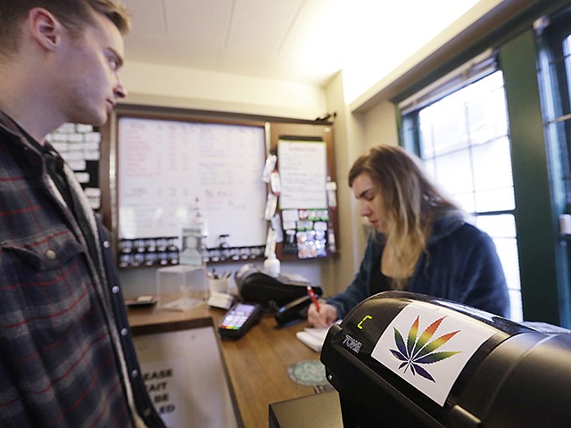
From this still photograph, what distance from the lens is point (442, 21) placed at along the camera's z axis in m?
1.41

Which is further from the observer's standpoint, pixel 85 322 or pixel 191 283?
pixel 191 283

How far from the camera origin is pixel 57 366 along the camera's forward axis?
0.54 m

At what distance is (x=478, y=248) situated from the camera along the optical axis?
0.89 m

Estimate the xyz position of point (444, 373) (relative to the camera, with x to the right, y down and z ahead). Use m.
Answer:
(0.15, 0.15, 0.25)

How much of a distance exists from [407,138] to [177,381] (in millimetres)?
1903

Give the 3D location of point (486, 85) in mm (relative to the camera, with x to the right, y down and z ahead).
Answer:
(955, -613, 1286)

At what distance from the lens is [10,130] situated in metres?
0.56

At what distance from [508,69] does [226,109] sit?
159 cm

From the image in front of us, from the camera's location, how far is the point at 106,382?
0.68 meters

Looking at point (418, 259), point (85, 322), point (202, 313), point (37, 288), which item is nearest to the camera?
point (37, 288)

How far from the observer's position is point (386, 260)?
47.3 inches

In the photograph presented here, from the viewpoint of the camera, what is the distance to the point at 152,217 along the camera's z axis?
70.7 inches

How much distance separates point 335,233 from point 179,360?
1.28 metres

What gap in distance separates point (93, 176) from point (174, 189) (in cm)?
47

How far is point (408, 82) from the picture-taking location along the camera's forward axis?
1.57m

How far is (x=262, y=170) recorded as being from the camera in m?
2.01

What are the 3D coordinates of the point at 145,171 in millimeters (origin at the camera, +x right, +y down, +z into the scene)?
(-920, -279, 1797)

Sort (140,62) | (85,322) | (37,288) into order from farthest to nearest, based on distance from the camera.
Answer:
(140,62) > (85,322) > (37,288)

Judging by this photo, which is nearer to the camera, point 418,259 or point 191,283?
point 418,259

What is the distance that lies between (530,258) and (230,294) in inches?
52.7

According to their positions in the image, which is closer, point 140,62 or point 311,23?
point 311,23

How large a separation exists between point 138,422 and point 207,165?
1478 millimetres
